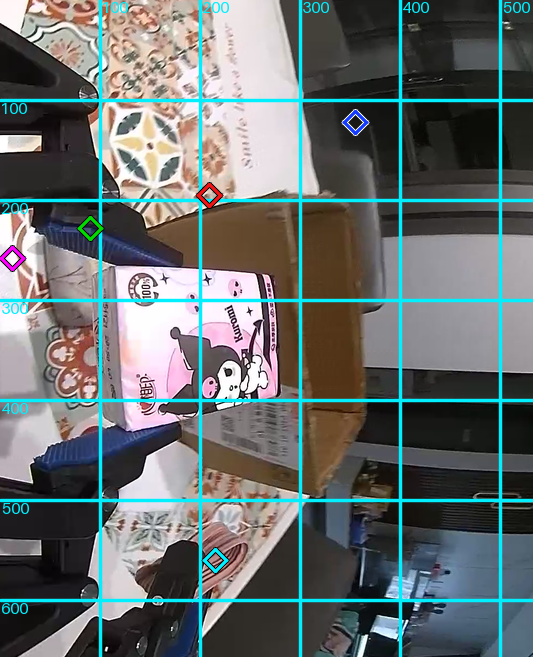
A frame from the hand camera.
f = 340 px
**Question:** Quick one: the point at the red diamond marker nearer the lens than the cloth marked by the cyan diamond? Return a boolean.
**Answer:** false

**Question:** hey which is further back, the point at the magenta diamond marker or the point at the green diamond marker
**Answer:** the point at the magenta diamond marker

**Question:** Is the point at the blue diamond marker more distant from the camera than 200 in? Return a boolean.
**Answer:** false

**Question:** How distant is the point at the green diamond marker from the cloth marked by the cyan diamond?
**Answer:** 5.9 in

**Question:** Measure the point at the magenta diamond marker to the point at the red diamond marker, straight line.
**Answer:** 9.3 in

